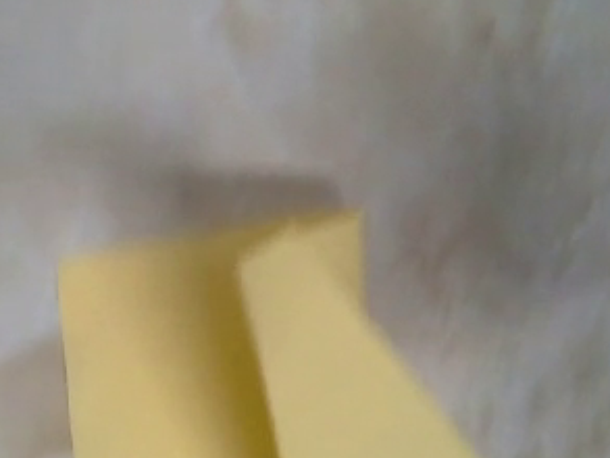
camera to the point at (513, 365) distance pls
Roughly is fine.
It's 0.33 metres away.
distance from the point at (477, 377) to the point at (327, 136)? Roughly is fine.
My estimate is 0.12 metres.
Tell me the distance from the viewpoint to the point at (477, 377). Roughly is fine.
0.31 metres from the camera.
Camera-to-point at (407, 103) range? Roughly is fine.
Its depth is about 0.26 metres.
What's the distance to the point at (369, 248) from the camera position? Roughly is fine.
0.25 metres.
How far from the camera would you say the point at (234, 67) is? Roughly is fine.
0.20 metres.
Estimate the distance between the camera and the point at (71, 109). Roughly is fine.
The camera is 0.16 metres from the point at (71, 109).
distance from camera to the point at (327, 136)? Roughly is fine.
It's 0.23 metres away.
